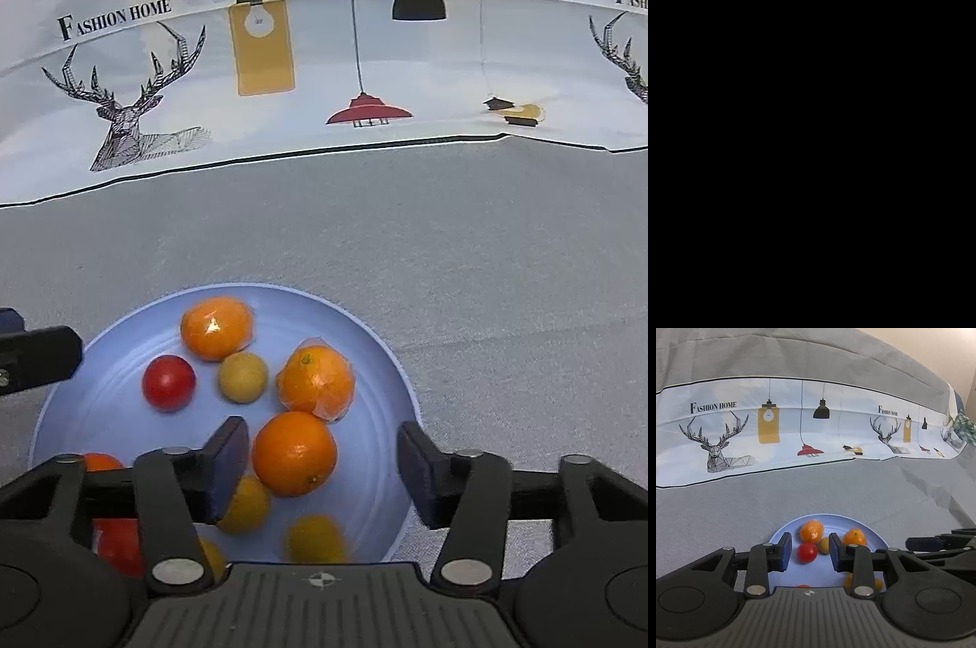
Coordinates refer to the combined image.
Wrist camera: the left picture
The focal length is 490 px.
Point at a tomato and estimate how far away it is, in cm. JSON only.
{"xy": [168, 382], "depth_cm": 24.1}
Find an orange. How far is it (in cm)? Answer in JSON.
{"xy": [294, 453], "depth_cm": 20.4}
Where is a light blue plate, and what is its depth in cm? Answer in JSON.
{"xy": [111, 373], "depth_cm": 26.3}
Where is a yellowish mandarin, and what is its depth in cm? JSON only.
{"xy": [316, 538], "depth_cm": 19.1}
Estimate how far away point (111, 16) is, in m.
0.42
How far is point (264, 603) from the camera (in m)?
0.05
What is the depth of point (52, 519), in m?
0.06
